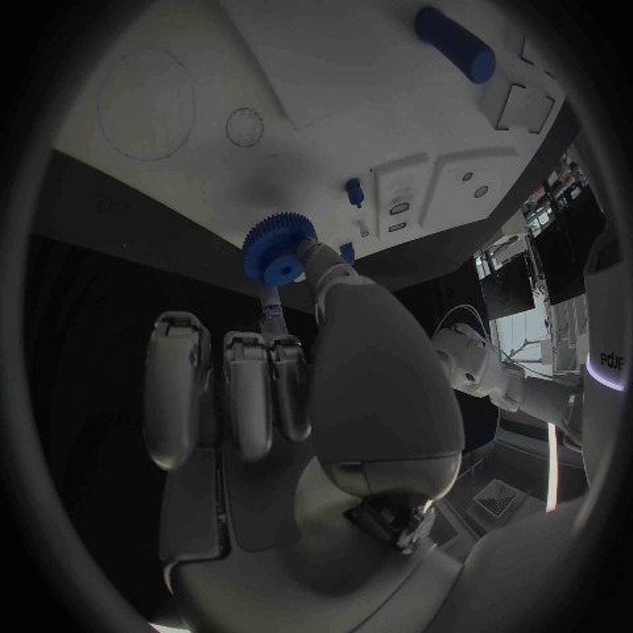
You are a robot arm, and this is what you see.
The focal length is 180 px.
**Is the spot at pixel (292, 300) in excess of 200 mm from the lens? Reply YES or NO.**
YES

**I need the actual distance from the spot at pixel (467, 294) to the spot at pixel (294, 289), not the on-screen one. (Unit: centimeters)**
137.6 cm

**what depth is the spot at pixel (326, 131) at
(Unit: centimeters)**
9.3 cm

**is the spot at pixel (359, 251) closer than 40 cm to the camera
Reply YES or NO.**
YES

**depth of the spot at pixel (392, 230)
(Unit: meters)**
0.213 m

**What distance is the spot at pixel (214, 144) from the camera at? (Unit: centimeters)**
8.3 cm

